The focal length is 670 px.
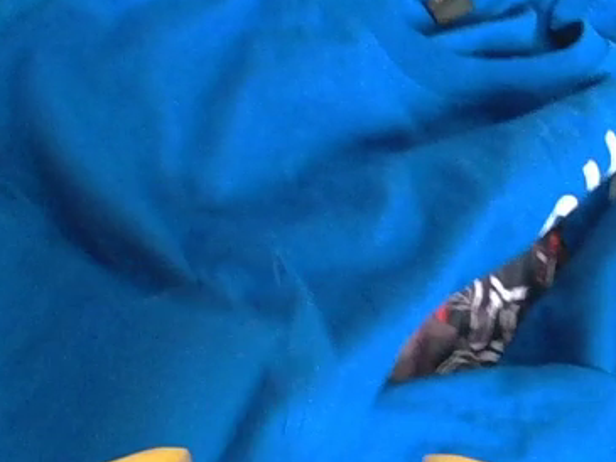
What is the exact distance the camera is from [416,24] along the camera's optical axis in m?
0.26

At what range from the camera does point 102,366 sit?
0.16 m

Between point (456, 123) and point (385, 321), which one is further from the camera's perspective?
point (456, 123)

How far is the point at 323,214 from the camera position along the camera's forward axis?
0.671ft

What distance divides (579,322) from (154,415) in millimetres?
181

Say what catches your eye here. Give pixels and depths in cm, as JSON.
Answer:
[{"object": "neck label", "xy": [448, 2], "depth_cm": 26.6}]

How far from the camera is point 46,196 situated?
0.17 m

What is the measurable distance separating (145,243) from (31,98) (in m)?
0.05

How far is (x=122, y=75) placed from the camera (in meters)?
0.19

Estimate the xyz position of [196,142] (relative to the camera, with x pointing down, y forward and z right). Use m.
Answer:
(-0.026, 0.198, -0.033)

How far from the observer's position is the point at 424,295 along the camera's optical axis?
19.6cm

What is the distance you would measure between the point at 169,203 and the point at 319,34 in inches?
3.38

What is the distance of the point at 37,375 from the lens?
6.09 inches

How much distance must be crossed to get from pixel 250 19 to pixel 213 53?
2.0 cm

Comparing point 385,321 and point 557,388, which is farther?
point 557,388

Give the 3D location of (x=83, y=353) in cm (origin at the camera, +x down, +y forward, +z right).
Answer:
(3.0, 16.0, -5.4)

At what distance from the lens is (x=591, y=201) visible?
30.2 centimetres

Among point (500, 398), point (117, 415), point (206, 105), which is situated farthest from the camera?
point (500, 398)
